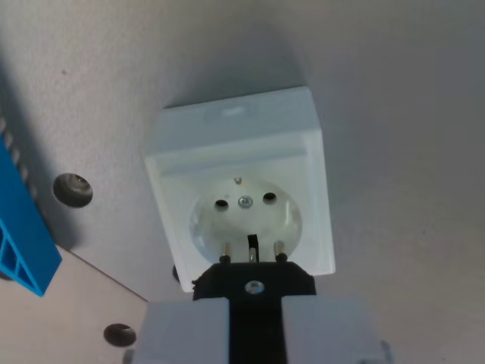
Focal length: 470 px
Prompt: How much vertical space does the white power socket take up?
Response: Around 50 millimeters

